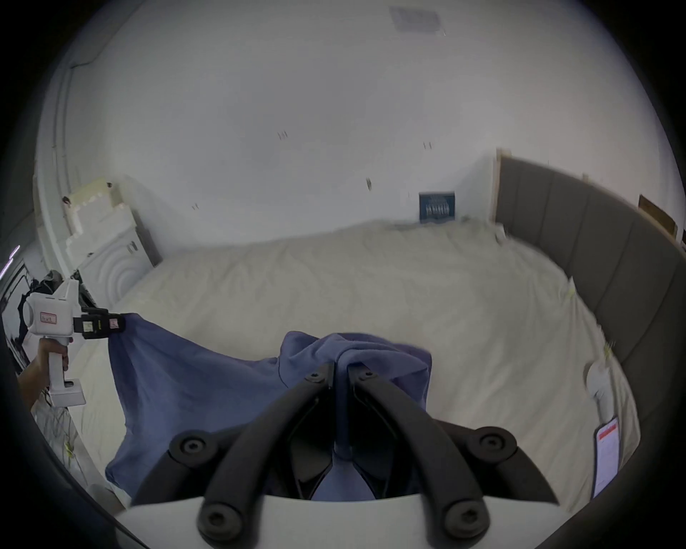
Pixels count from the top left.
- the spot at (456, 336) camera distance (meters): 0.34
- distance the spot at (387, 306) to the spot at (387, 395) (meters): 0.39
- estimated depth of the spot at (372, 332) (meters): 0.39
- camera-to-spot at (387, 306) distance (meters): 0.45
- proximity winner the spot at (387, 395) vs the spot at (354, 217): spot at (387, 395)
